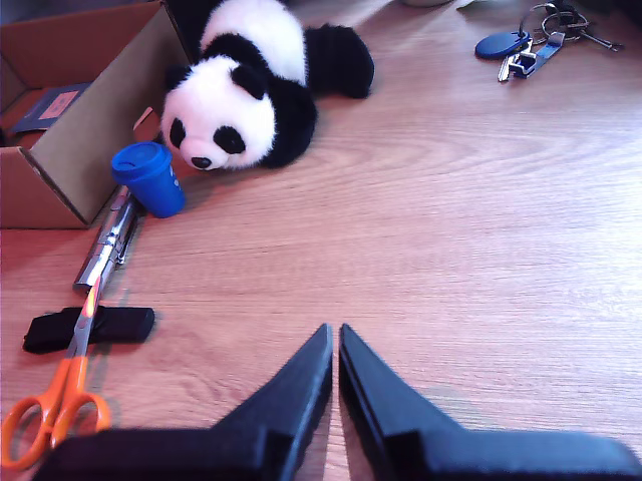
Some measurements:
what's the real distance the scissors at (55, 402) to the point at (249, 143)
Roughly is fine.
Roughly 180 millimeters in a straight line.
The point at (219, 41) and the point at (512, 424): distance? Roughly is fine.
Just about 279 millimeters.
Estimate the camera's range to the scissors at (55, 402). Roughly is fine.
It's roughly 213 millimeters from the lens.
Tell me the distance between the camera and the point at (219, 41). Roughly is fine.
303 millimeters.
Which sits further from the lens, the point at (177, 284) or the point at (249, 143)?
It would be the point at (249, 143).
In terms of distance to the camera, which is greater: the point at (512, 424) or the point at (479, 104)?
The point at (479, 104) is more distant.
Is the point at (491, 181) nearer the camera than the point at (510, 357), or is it the reverse?
The closer one is the point at (510, 357).
Give the 3D distance separating the point at (177, 284) and the point at (479, 104). Roughly is fine.
~239 millimeters
